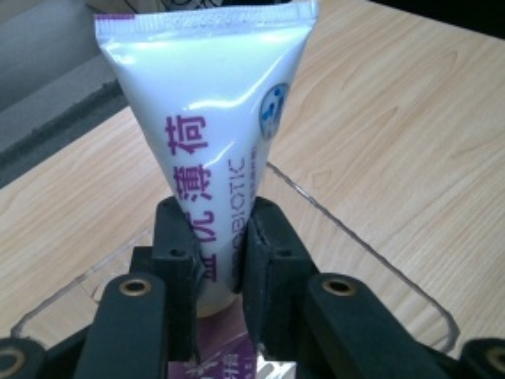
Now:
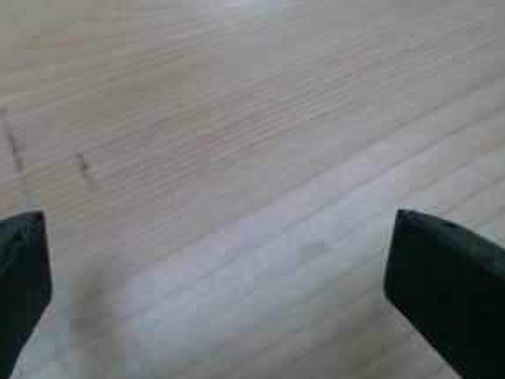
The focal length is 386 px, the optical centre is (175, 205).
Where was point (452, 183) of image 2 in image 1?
out of view
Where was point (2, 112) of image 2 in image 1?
out of view
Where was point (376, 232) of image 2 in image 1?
out of view
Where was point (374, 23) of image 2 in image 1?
out of view
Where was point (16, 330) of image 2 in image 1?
on the gripper
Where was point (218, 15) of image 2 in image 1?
out of view
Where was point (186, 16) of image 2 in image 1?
out of view
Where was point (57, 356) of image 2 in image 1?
out of view
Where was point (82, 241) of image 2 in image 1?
out of view
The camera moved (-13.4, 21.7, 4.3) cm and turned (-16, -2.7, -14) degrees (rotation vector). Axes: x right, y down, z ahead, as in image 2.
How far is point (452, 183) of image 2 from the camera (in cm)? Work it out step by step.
Match in image 1: out of view, so can't triangulate
Estimated depth: about 12.2 cm
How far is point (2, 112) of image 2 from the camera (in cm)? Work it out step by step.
Match in image 1: out of view, so can't triangulate
Estimated depth: about 14.4 cm
